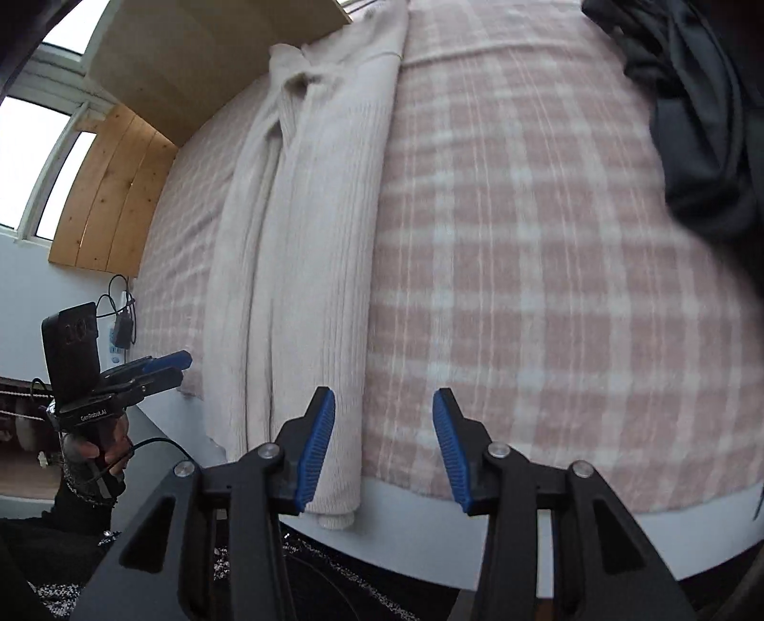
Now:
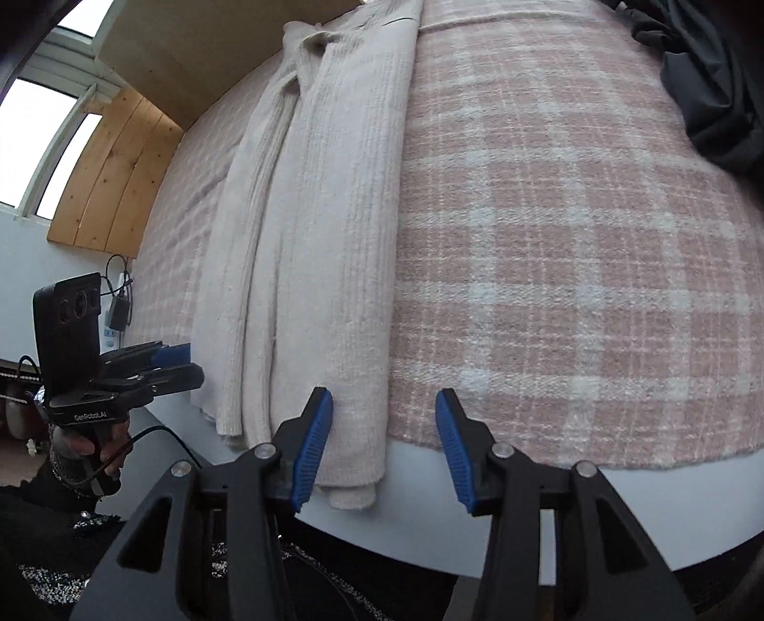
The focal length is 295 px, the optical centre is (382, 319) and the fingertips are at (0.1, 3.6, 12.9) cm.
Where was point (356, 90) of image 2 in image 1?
[337, 137]
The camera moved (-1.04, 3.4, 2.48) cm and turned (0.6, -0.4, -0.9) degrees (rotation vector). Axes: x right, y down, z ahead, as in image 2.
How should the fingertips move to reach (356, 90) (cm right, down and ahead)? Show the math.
Match in image 1: (337, 137)
Lens distortion: too large to triangulate
Depth ~ 14.1 cm
Right of the camera ~ -1.6 cm
Down from the camera ~ -14.2 cm
From the fingertips = (right, down, depth) - fingertips = (-1.6, -14.2, 14.1) - (0.1, 3.6, 12.9) = (-1.7, -17.8, 1.2) cm
Between the fingers? no
